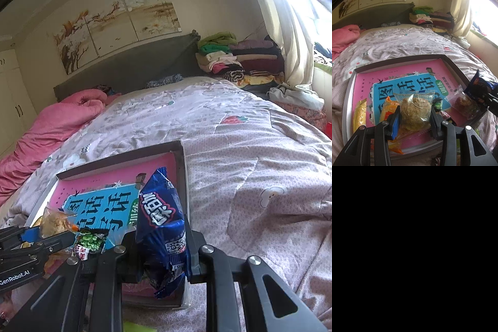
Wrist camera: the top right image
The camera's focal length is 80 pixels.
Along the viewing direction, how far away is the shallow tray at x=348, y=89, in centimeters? Approx. 14.3cm
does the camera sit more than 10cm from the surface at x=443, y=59 Yes
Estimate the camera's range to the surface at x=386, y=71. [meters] Approx. 0.221m
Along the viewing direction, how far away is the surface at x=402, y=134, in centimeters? Approx. 9.3cm
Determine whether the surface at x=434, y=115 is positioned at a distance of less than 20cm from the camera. Yes
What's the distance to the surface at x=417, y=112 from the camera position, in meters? Approx. 0.092m
